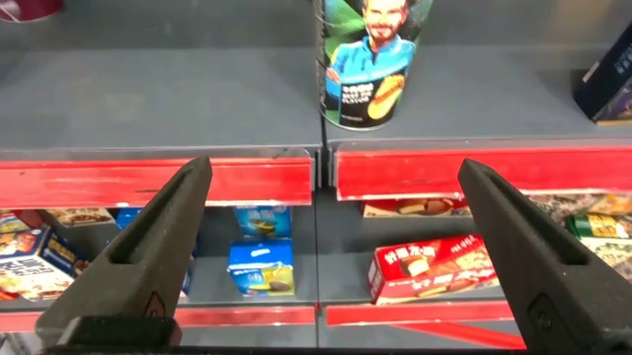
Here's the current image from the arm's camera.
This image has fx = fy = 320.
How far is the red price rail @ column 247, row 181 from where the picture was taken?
It's about 252 mm away.
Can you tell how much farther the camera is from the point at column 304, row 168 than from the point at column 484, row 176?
Roughly 137 mm.
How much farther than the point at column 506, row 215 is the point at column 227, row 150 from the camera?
Roughly 152 mm.
